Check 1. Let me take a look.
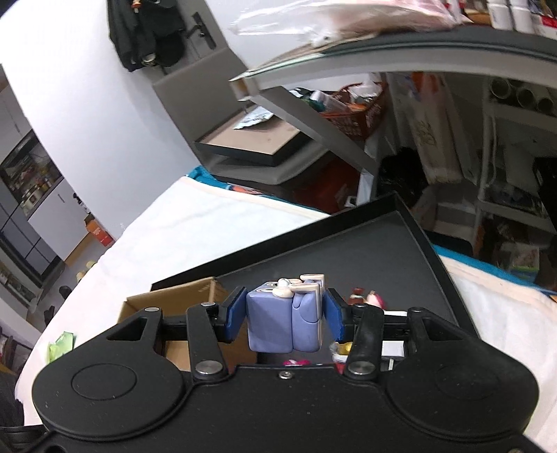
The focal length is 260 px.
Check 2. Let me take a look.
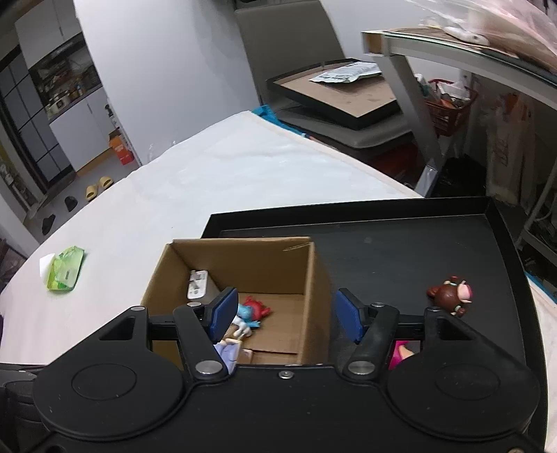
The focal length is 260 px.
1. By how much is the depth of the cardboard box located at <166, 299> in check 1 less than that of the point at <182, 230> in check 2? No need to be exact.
15 cm
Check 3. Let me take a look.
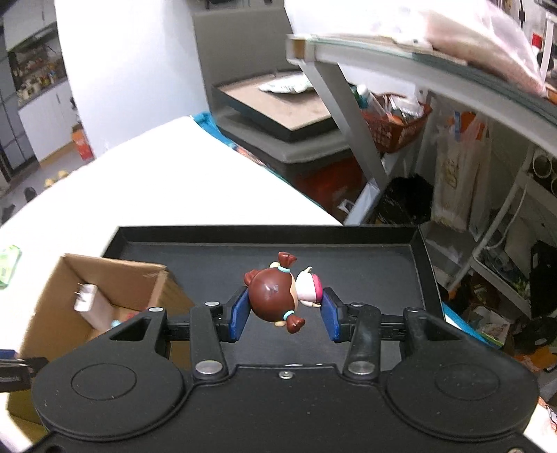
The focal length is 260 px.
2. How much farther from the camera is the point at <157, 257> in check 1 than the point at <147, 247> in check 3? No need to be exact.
19 cm
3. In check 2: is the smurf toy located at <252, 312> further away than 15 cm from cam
yes
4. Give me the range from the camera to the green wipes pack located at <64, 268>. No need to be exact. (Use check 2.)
approx. 37 cm
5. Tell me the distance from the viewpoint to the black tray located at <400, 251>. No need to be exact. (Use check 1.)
approx. 29 cm
